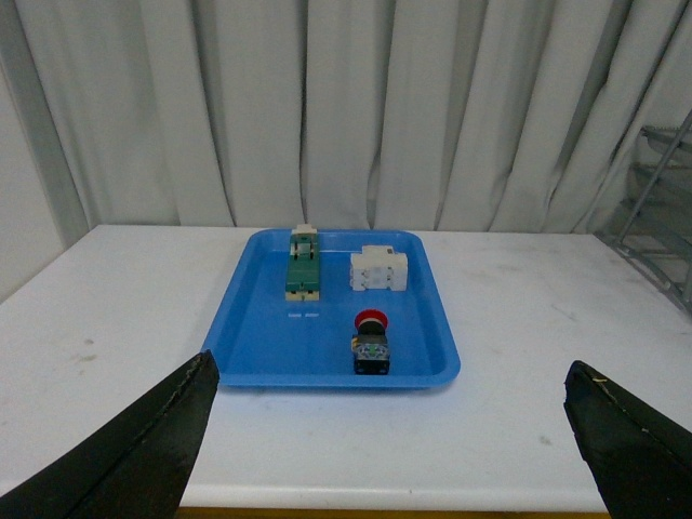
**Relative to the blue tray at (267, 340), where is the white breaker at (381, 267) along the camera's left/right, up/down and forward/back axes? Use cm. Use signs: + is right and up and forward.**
(13.8, 8.4, 7.3)

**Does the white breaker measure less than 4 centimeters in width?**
No.

